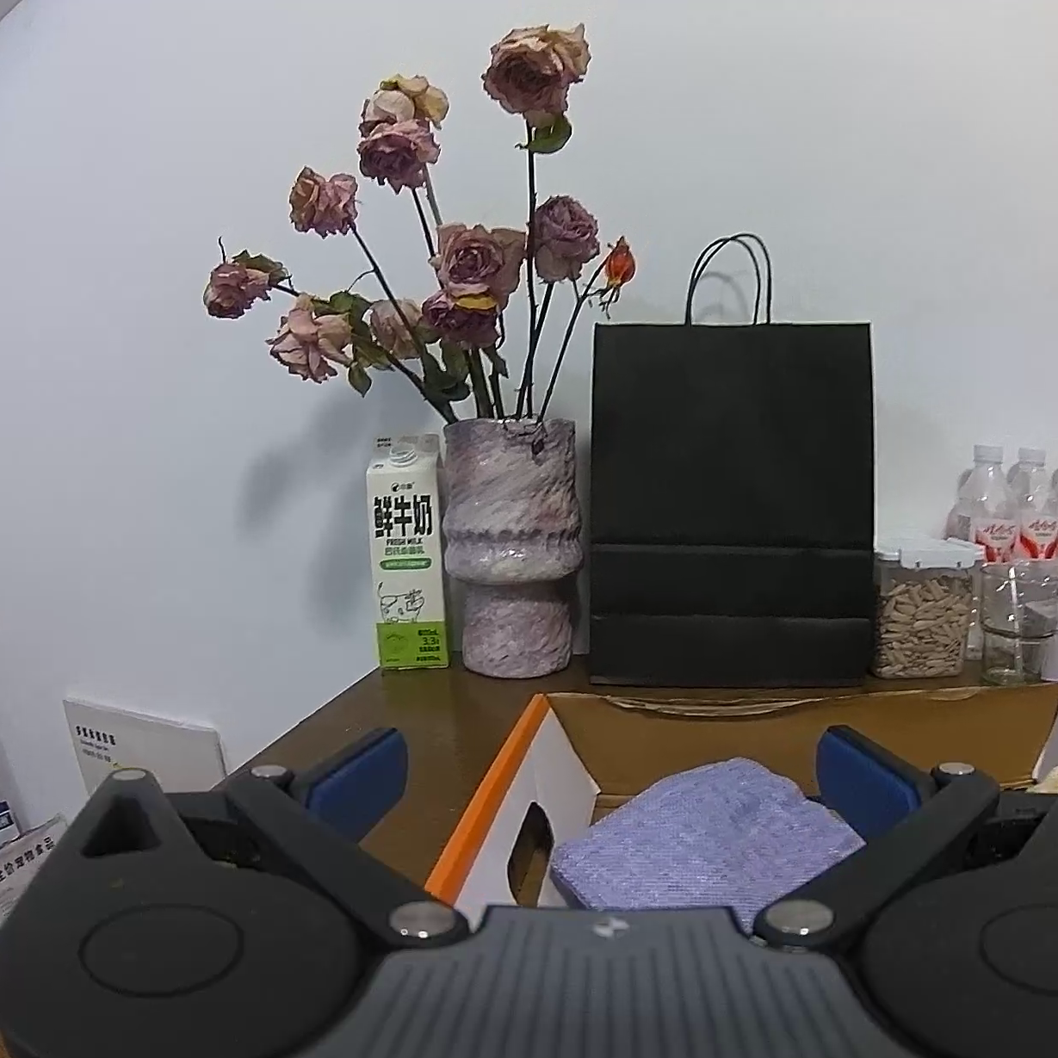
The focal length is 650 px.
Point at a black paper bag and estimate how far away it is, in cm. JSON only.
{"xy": [730, 456], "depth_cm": 55.6}
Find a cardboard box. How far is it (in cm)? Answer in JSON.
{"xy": [577, 756], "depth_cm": 36.4}
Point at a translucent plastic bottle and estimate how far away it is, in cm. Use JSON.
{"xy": [1036, 538], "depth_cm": 58.7}
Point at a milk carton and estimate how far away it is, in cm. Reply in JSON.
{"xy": [405, 504], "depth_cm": 61.0}
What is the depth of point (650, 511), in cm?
57.2
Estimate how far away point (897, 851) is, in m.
0.072
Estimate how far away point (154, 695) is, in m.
0.818
